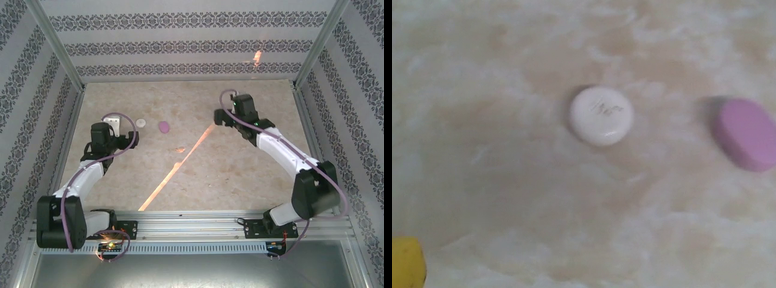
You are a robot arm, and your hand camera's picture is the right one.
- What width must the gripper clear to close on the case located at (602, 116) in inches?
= 2.0
